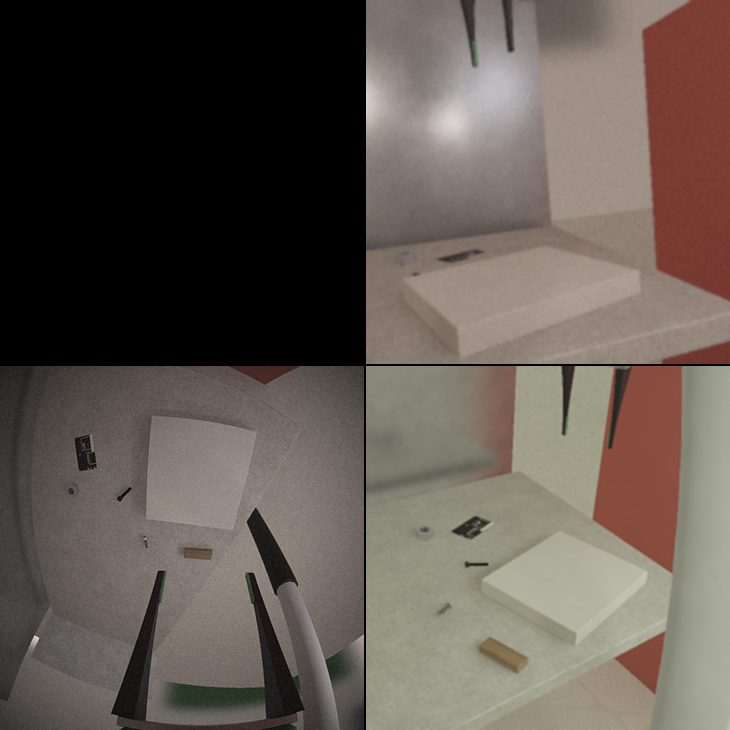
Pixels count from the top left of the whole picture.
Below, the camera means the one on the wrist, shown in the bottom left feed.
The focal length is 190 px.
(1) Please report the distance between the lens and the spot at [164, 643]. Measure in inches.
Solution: about 91.7 in
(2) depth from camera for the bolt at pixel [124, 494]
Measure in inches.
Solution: about 16.7 in
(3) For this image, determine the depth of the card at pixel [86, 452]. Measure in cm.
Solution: about 37.1 cm
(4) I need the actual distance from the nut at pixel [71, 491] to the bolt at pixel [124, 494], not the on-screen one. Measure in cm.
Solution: about 15.9 cm
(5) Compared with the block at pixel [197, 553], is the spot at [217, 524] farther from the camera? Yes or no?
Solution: no
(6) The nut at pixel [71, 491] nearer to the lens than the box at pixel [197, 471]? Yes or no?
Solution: no
